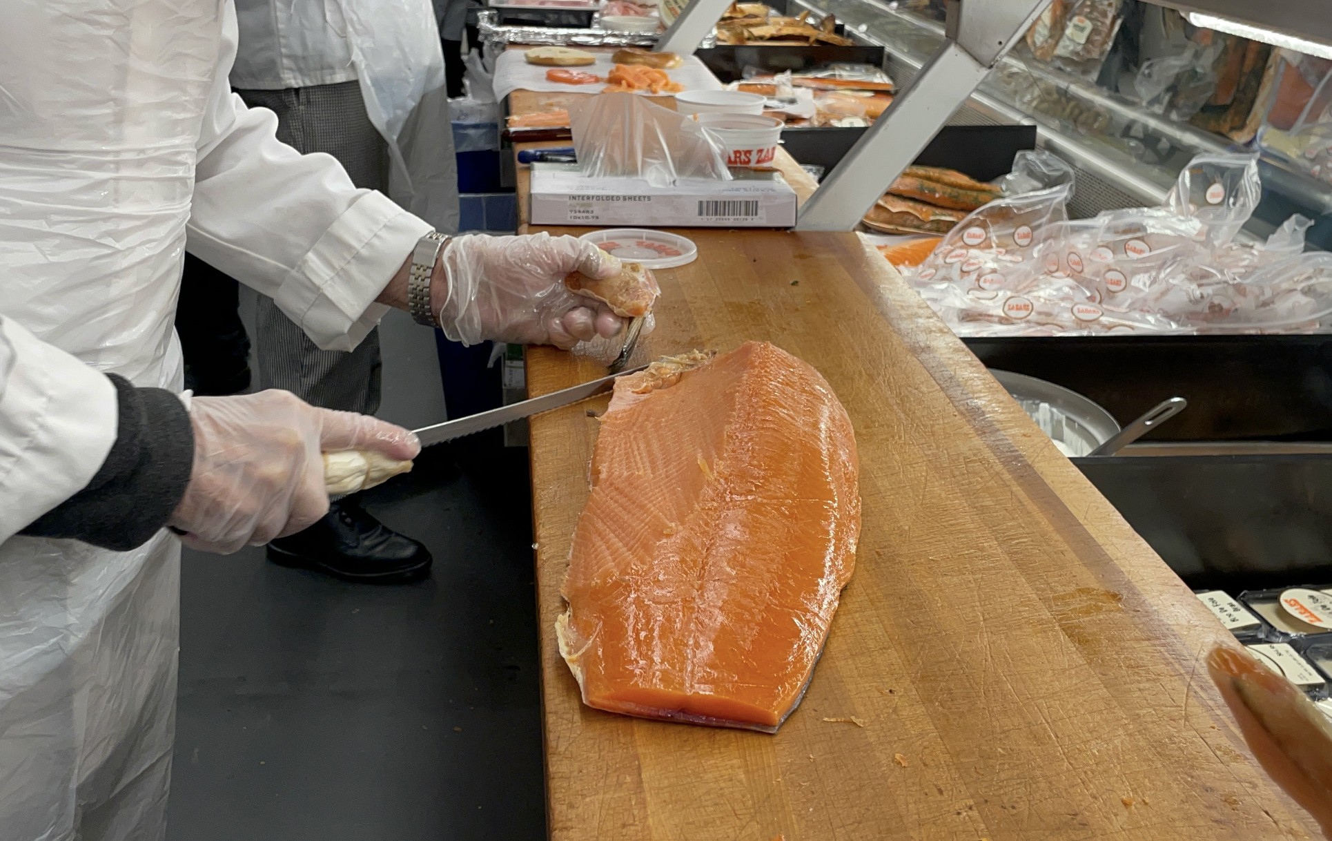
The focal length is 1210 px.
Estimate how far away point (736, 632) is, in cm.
81.8
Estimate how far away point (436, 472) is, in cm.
211.2
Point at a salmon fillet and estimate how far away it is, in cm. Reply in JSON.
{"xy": [713, 540], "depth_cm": 88.7}
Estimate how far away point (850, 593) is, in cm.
87.6
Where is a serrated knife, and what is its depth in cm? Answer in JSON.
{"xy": [508, 413], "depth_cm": 100.4}
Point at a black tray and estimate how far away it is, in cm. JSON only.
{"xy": [939, 152], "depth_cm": 192.8}
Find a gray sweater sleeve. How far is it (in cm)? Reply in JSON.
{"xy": [131, 475], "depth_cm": 73.8}
